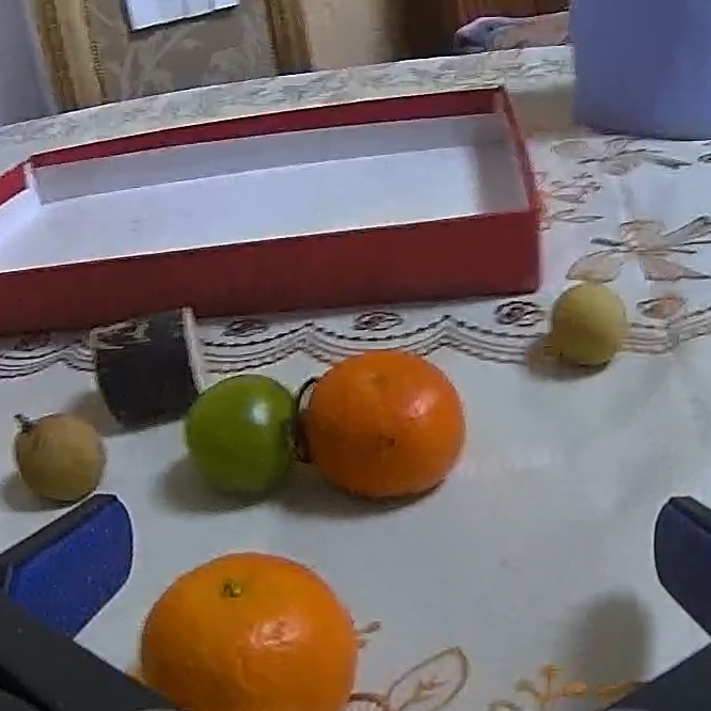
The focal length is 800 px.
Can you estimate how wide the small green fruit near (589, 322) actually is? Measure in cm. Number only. 2.5
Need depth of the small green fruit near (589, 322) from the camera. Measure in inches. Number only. 10.0
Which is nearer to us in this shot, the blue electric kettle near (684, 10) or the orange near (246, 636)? orange
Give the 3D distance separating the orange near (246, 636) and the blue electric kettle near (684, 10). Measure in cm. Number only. 43.5
